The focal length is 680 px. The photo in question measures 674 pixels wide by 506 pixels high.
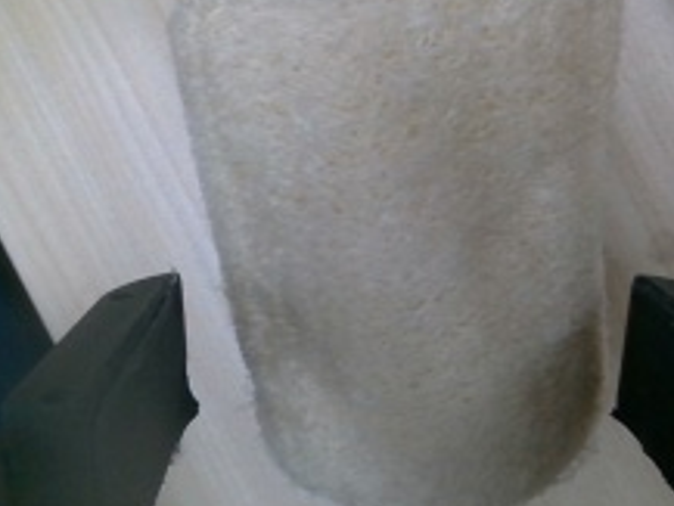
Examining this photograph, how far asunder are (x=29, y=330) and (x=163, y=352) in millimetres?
208

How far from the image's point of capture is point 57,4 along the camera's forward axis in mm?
175

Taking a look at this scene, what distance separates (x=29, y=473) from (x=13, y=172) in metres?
0.144

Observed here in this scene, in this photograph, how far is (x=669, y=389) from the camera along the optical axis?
8.6cm

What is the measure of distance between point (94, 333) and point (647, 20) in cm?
10.8

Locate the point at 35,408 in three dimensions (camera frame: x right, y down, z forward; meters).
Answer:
(-0.030, 0.015, 0.067)

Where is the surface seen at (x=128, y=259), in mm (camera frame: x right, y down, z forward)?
(-55, 2, 178)

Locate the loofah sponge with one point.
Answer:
(402,221)

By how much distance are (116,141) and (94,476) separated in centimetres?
12.4

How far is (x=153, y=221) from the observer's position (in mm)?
173

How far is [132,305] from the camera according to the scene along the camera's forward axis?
0.090 meters

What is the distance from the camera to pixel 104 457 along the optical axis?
6.8 cm

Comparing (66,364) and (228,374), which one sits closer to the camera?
(66,364)

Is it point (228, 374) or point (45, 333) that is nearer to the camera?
point (228, 374)

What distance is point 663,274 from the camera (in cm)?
12.7

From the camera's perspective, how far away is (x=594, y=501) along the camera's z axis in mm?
139

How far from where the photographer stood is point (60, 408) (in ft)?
0.219

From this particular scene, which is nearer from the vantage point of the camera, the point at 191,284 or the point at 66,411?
the point at 66,411
